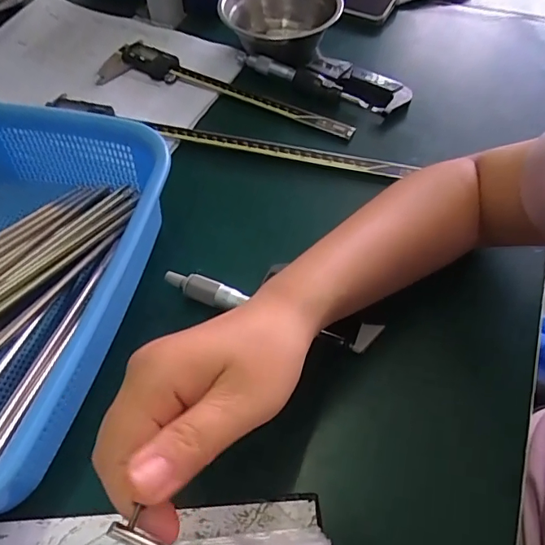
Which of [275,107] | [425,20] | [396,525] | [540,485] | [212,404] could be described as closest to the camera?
[212,404]

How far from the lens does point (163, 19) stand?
54.1 centimetres

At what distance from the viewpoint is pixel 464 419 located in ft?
1.321

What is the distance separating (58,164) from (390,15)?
1.337 feet

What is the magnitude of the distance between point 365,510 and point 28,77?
548 millimetres

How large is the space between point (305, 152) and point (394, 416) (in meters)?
0.244

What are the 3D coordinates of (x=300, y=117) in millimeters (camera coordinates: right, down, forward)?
(27, -150, 458)

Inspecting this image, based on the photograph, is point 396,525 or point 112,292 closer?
point 112,292

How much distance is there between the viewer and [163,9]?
52.8cm

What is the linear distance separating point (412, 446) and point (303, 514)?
0.581 feet

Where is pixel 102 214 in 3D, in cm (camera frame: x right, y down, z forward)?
(-13.5, -4.6, 37.5)

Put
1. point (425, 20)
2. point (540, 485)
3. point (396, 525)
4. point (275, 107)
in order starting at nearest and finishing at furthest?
1. point (540, 485)
2. point (396, 525)
3. point (275, 107)
4. point (425, 20)

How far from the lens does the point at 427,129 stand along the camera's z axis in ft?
1.540

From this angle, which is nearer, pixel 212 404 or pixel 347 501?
pixel 212 404

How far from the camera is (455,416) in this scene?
403 millimetres

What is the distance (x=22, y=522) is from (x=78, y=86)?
1.362 feet

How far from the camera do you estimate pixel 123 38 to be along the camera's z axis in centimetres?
53.8

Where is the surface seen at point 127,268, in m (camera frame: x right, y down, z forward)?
(-0.111, -0.003, 0.363)

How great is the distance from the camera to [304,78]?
0.472 meters

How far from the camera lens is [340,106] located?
46.7 cm

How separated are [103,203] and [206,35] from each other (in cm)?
25.8

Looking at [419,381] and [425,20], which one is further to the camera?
[425,20]

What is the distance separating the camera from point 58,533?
269 mm
